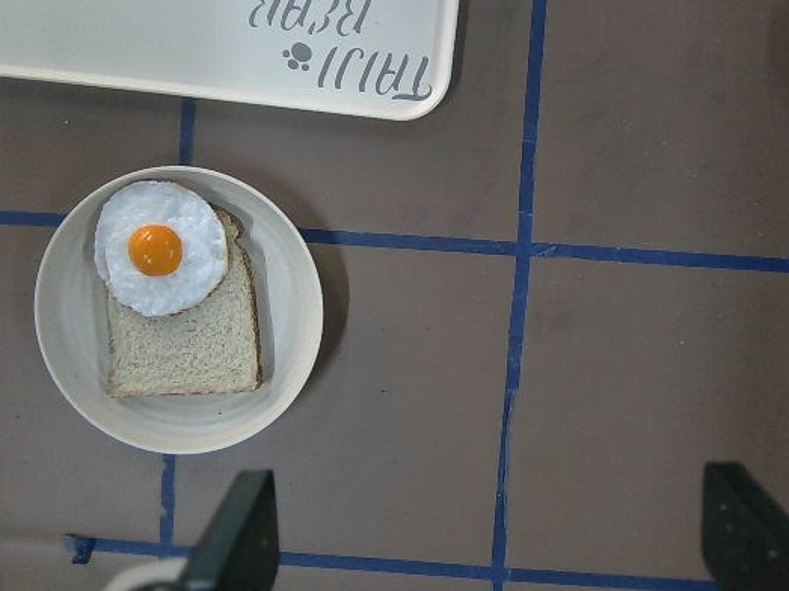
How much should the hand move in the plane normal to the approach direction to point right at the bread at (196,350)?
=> You'd move 177 mm left and 62 mm down.
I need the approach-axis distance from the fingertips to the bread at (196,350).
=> About 321 mm, forward only.
